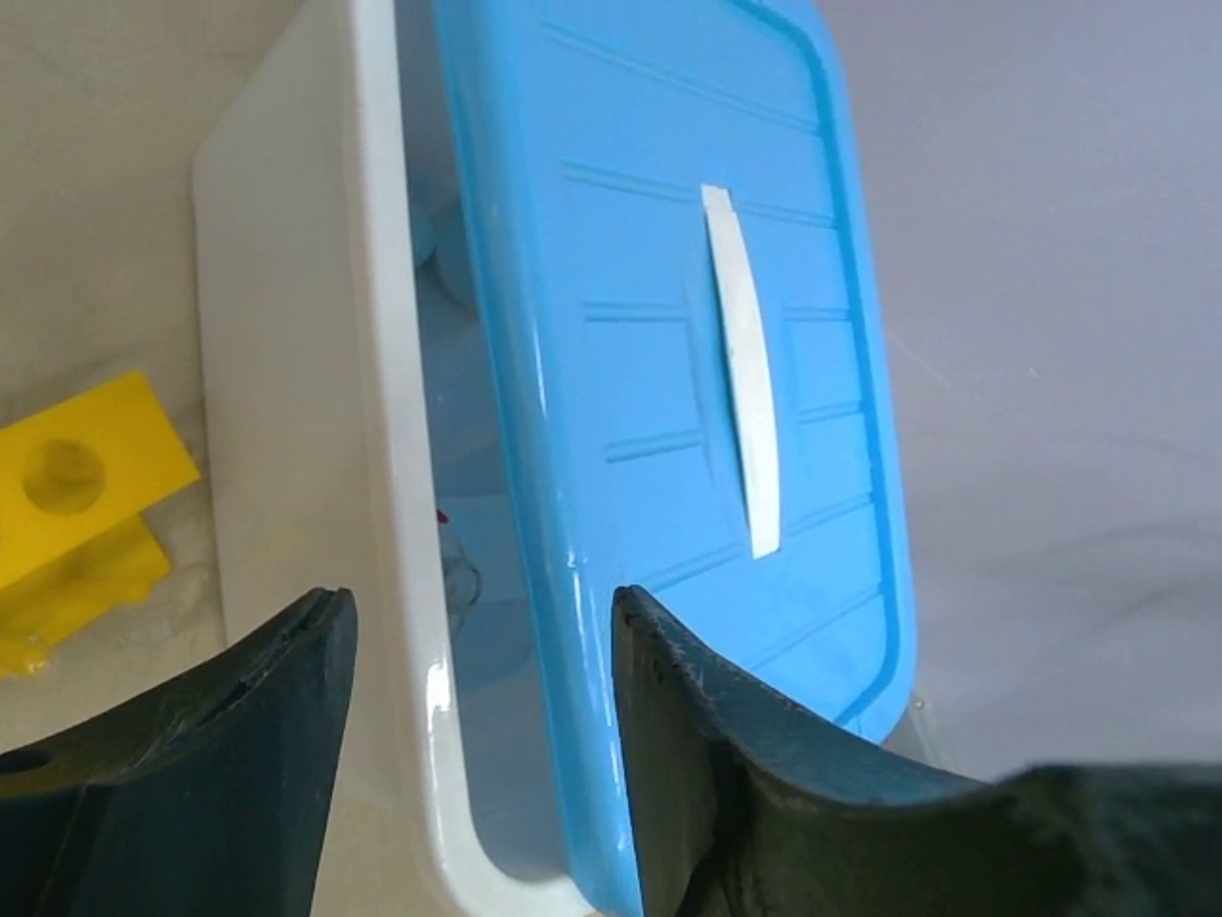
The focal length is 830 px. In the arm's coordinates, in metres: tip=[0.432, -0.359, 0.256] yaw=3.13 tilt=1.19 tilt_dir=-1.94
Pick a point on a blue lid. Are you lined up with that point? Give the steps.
Blue lid: pixel (632, 104)
Going straight down, the gripper lands at: (102, 620)
Offset right in the picture ≈ 0.086 m
Offset up in the picture ≈ 0.161 m
Picture right, in the arm's axes = (cos(yaw), sin(yaw)) = (cos(3.13), sin(3.13)) = (-1.000, 0.012)
Picture up, in the arm's axes = (-sin(yaw), cos(yaw)) = (-0.012, -1.000)
Move = offset right × picture right + offset up × picture up = 0.086 × (-1.000, 0.012) + 0.161 × (-0.012, -1.000) = (-0.088, -0.160) m
Goal = tip + move = (0.432, -0.359) + (-0.088, -0.160) = (0.344, -0.519) m
Length of the move = √((-0.088)² + (-0.160)²) = 0.183 m
Lined up (within 0.02 m)? 0.183 ≥ 0.02, so no
